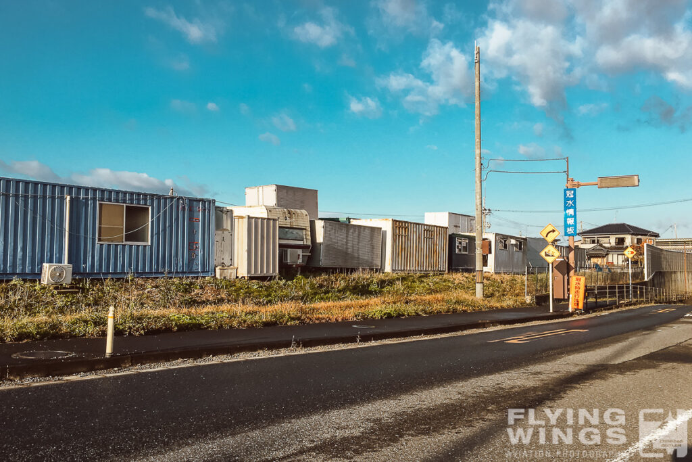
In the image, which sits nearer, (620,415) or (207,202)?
(620,415)

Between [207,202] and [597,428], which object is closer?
[597,428]

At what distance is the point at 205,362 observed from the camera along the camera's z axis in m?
8.25

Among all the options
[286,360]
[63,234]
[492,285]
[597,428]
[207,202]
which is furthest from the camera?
[492,285]

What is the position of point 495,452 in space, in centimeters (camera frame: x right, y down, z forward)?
(120, 177, 435)

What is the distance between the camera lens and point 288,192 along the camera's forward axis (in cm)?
2672

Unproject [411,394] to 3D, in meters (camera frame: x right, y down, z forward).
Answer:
(0.76, 1.91, 6.34)

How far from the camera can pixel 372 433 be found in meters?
4.83

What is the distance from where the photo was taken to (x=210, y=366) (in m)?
7.93

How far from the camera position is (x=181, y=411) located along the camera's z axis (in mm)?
5488

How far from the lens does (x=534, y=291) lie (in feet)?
90.5

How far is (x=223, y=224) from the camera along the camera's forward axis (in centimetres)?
2080

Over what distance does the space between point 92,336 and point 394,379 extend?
5828 millimetres

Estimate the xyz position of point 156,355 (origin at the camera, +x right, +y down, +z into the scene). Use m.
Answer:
(-2.90, 1.90, 8.29)

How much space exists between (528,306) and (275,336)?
45.9 ft

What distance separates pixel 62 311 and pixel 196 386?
797 centimetres

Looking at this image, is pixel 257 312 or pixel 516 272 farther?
pixel 516 272

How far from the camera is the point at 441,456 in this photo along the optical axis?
4.21 meters

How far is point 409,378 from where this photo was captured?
287 inches

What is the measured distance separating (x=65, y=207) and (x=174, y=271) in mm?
4174

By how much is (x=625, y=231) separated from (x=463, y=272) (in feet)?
178

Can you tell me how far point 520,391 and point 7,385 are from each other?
6217 millimetres

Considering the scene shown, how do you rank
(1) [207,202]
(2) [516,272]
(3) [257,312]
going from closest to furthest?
(3) [257,312] → (1) [207,202] → (2) [516,272]
